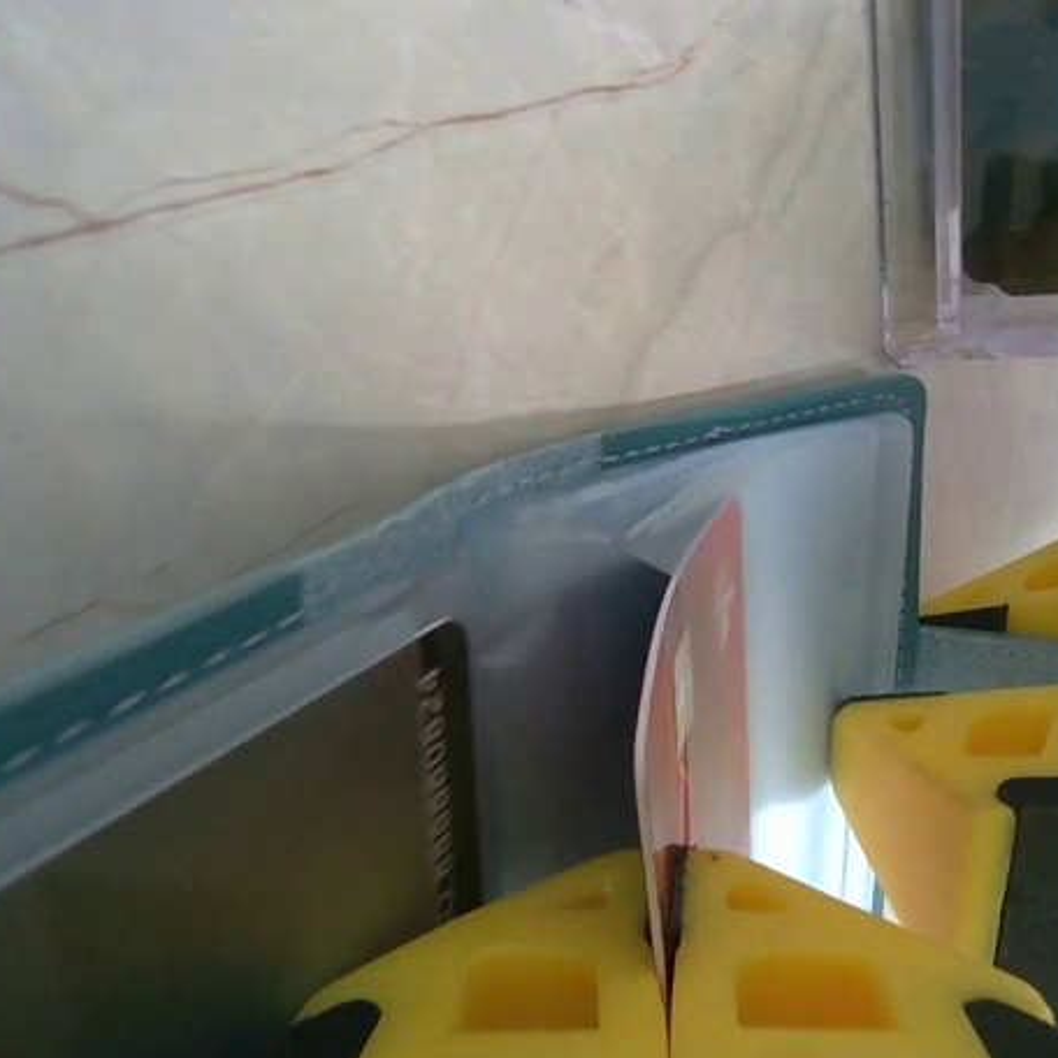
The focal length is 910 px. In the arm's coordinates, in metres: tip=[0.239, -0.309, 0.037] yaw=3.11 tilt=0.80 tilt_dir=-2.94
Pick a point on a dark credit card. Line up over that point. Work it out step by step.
Dark credit card: pixel (212, 859)
Going straight down, the gripper lands at: (567, 840)
Error right in the image ~ -0.038 m
Error up in the image ~ 0.017 m (as if seen from straight overhead; perspective puts the point's pixel below the landing spot)
Image right, in the arm's axes = (cos(yaw), sin(yaw)) = (cos(3.11), sin(3.11)) = (-1.000, 0.032)
Image up, in the arm's axes = (-sin(yaw), cos(yaw)) = (-0.032, -1.000)
Move = error right * image right + error up * image up = -0.038 * (-1.000, 0.032) + 0.017 * (-0.032, -1.000) = (0.037, -0.018) m
Target = tip + move = (0.239, -0.309) + (0.037, -0.018) = (0.276, -0.327) m
Length of the move = sqrt(0.037**2 + (-0.018)**2) = 0.041 m
Already lined up (within 0.02 m)? 0.041 >= 0.02, so no
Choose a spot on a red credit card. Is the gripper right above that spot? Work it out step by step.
Red credit card: pixel (699, 674)
Going straight down, the gripper lands at: (567, 840)
Error right in the image ~ 0.014 m
Error up in the image ~ 0.017 m
Image right, in the arm's axes = (cos(yaw), sin(yaw)) = (cos(3.11), sin(3.11)) = (-1.000, 0.032)
Image up, in the arm's axes = (-sin(yaw), cos(yaw)) = (-0.032, -1.000)
Move = error right * image right + error up * image up = 0.014 * (-1.000, 0.032) + 0.017 * (-0.032, -1.000) = (-0.015, -0.017) m
Target = tip + move = (0.239, -0.309) + (-0.015, -0.017) = (0.224, -0.326) m
Length of the move = sqrt((-0.015)**2 + (-0.017)**2) = 0.023 m
Lined up (within 0.02 m)? 0.023 >= 0.02, so no
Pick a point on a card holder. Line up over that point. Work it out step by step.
Card holder: pixel (745, 432)
Going straight down, the gripper lands at: (567, 840)
Error right in the image ~ 0.029 m
Error up in the image ~ 0.043 m
Image right, in the arm's axes = (cos(yaw), sin(yaw)) = (cos(3.11), sin(3.11)) = (-1.000, 0.032)
Image up, in the arm's axes = (-sin(yaw), cos(yaw)) = (-0.032, -1.000)
Move = error right * image right + error up * image up = 0.029 * (-1.000, 0.032) + 0.043 * (-0.032, -1.000) = (-0.030, -0.042) m
Target = tip + move = (0.239, -0.309) + (-0.030, -0.042) = (0.209, -0.351) m
Length of the move = sqrt((-0.030)**2 + (-0.042)**2) = 0.052 m
Already lined up (within 0.02 m)? 0.052 >= 0.02, so no
